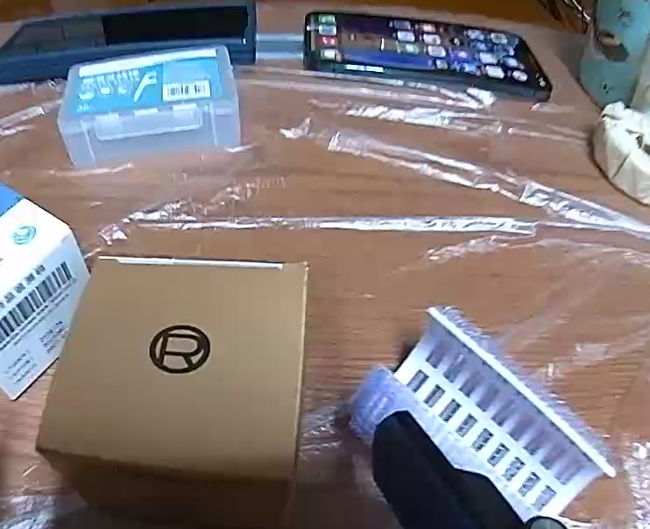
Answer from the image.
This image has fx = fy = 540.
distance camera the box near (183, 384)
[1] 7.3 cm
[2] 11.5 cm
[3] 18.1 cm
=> [2] 11.5 cm
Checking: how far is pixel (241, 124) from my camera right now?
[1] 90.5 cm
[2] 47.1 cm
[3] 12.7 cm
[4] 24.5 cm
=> [4] 24.5 cm
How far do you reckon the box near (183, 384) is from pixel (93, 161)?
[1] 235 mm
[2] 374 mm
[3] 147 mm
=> [3] 147 mm
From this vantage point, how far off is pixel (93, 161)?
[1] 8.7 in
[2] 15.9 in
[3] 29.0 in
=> [1] 8.7 in
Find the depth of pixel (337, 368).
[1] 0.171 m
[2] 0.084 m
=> [1] 0.171 m
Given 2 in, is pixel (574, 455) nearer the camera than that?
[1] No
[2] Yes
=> [1] No
